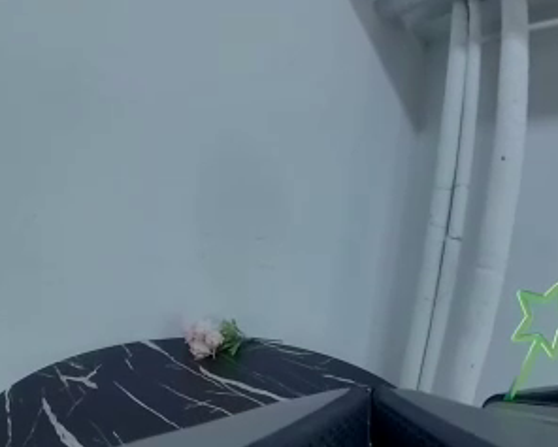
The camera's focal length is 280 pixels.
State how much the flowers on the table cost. Can't tell from the photo.
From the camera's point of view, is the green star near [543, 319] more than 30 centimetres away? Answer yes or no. yes
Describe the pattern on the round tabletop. White marble-like veins on black
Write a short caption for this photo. Pink flowers on a dark marbled table
